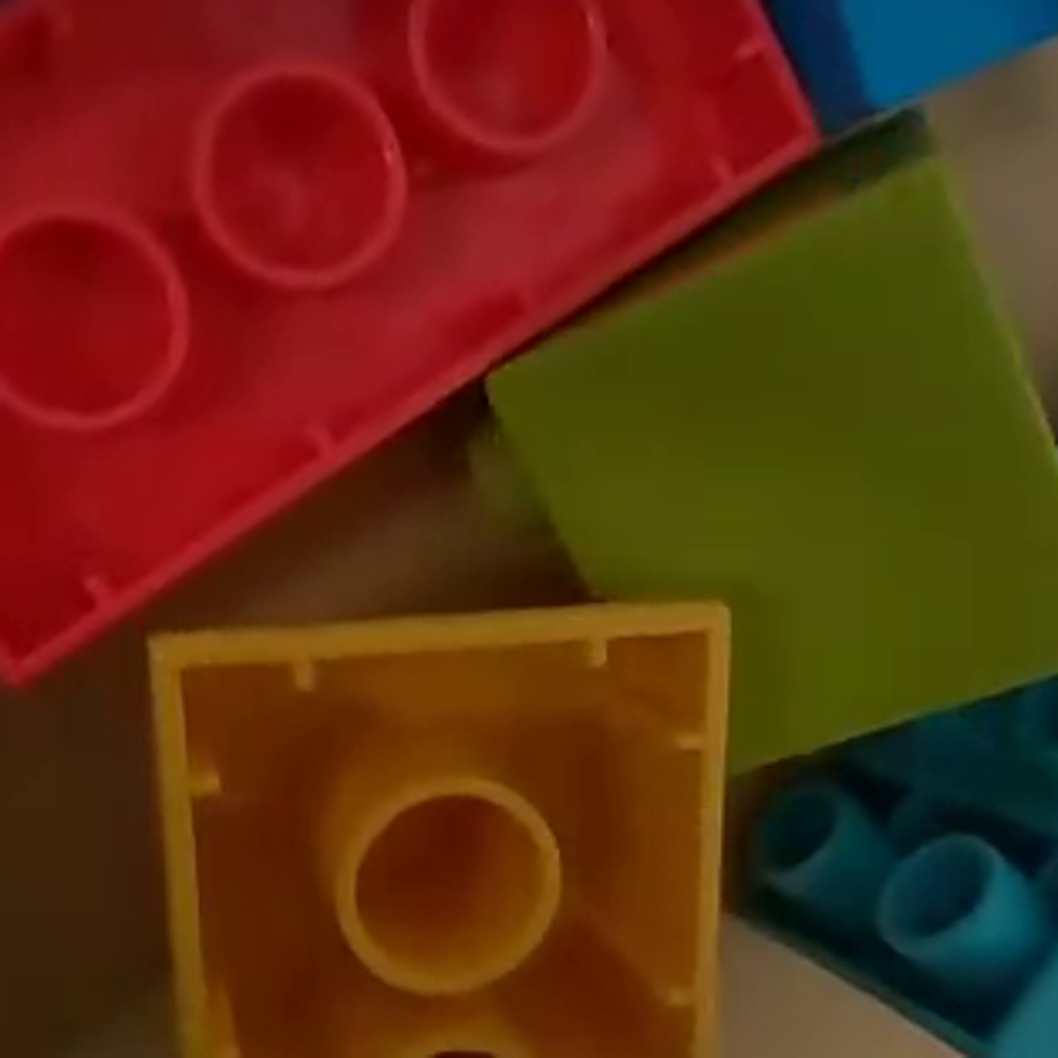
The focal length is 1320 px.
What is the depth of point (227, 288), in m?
0.080
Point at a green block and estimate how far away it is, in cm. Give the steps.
Pixel: (796, 429)
Endpoints: (578, 565), (1026, 379)
Apparent span = sqrt((1026 - 578)**2 + (565 - 379)**2) = 485 px
Physical span ~ 2.8 cm
Depth = focal length * physical span / apparent span = 1320 * 2.8 / 485 = 7.6 cm
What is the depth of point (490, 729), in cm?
8.2
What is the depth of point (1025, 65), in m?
0.108
